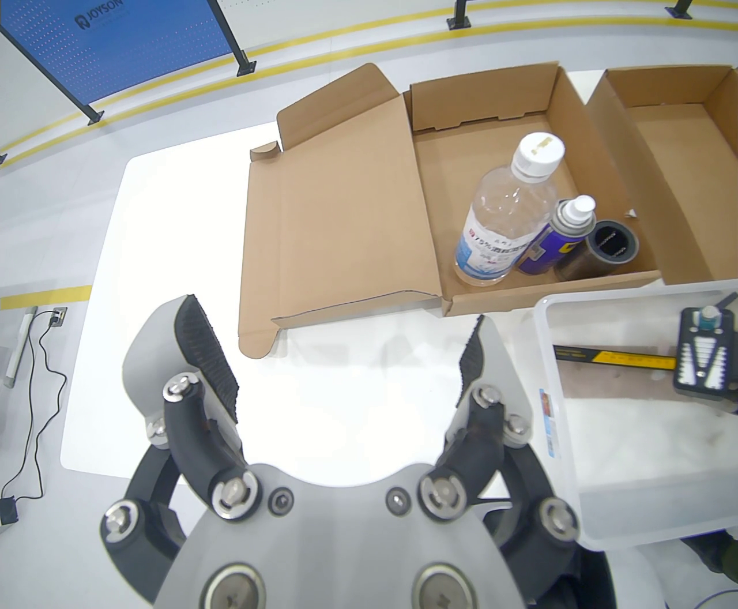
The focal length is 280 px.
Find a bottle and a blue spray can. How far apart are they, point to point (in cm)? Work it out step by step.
Bottle: at (516, 197), depth ≈ 21.2 cm
Blue spray can: at (572, 221), depth ≈ 24.5 cm
Difference in the image plane ≈ 7.5 cm
Depth difference = 24.5 − 21.2 = 3.3 cm
Total distance = √(difference in the image plane² + depth difference²) = √(7.5² + 3.3²) = 8.2 cm
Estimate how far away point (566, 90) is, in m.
0.340
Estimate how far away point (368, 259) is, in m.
0.335
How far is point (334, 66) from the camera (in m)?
1.705
